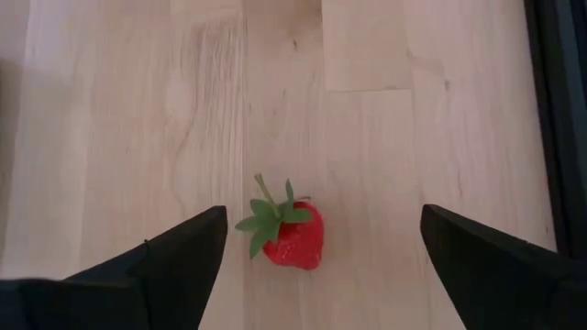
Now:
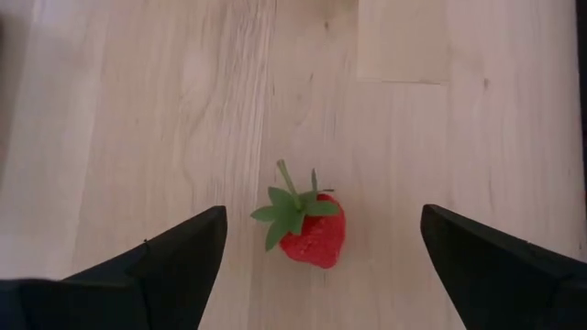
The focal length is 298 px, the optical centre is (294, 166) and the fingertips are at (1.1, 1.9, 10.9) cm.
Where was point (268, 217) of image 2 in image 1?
[250, 227]
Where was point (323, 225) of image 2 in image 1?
[300, 231]
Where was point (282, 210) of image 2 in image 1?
[263, 219]
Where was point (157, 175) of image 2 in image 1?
[149, 196]
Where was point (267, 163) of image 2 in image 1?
[249, 175]
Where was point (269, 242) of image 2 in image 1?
[252, 250]
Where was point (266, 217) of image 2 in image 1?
[249, 227]
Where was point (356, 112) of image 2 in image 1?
[328, 121]
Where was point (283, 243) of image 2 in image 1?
[266, 250]
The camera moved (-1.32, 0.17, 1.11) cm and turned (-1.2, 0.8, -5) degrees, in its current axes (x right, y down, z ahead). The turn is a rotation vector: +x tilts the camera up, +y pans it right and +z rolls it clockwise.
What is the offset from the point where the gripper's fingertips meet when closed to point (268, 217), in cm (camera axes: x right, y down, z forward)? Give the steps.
In image 1: (250, 227)
Lens distortion: small
Without the rotation = (250, 227) rotated by (1.2, -0.8, 5) degrees = (241, 216)
Disparity in x = 241 - 268 = -27 px
Pixels from centre = 241 - 294 = -53 px
Depth = (focal length * move right - pixels from centre * move ahead) / disparity = (298 * (-1.32) - (-53) * 1.11) / (-27) = (-393.36 - (-58.83)) / (-27) = -334.53 / (-27) = 12.4 cm
Right of the camera = (x - centre x) * depth / focal length = (268 - 294) * 12.4 / 298 = -1.1 cm
Down from the camera = (y - centre y) * depth / focal length = (217 - 166) * 12.4 / 298 = 2.1 cm
Offset = (right, down, depth) - fingertips = (-1.1, 2.1, 12.4) - (1.1, 1.9, 10.9) = (-2.2, 0.2, 1.5) cm
Is that point where the fingertips would close? maybe
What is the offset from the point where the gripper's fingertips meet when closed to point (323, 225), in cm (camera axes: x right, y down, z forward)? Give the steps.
In image 1: (300, 231)
Lens distortion: small
Without the rotation = (300, 231) rotated by (1.2, -0.8, 5) degrees = (290, 225)
Disparity in x = 290 - 323 = -33 px
Pixels from centre = 290 - 294 = -4 px
Depth = (focal length * move right - pixels from centre * move ahead) / disparity = (298 * (-1.32) - (-4) * 1.11) / (-33) = (-393.36 - (-4.44)) / (-33) = -388.92 / (-33) = 11.8 cm
Right of the camera = (x - centre x) * depth / focal length = (323 - 294) * 11.8 / 298 = 1.1 cm
Down from the camera = (y - centre y) * depth / focal length = (225 - 166) * 11.8 / 298 = 2.3 cm
Offset = (right, down, depth) - fingertips = (1.1, 2.3, 11.8) - (1.1, 1.9, 10.9) = (0.0, 0.4, 0.9) cm
Is that point where the fingertips would close? maybe
